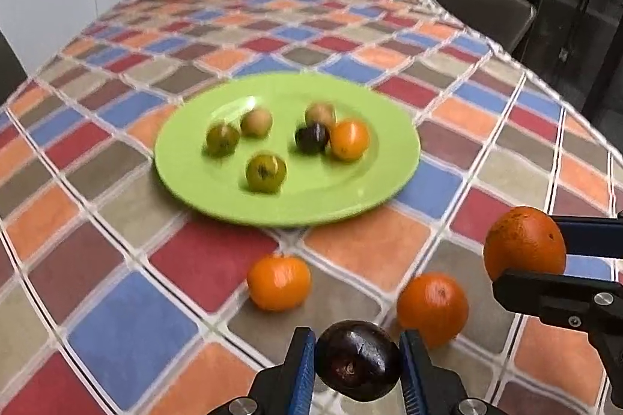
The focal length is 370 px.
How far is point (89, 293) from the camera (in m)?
0.19
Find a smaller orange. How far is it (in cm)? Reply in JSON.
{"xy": [432, 302], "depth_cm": 18.2}
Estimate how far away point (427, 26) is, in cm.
63.8
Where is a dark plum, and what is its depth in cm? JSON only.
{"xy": [355, 358], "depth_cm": 10.9}
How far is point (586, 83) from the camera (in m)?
1.31
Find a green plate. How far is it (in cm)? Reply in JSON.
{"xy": [322, 188], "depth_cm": 26.7}
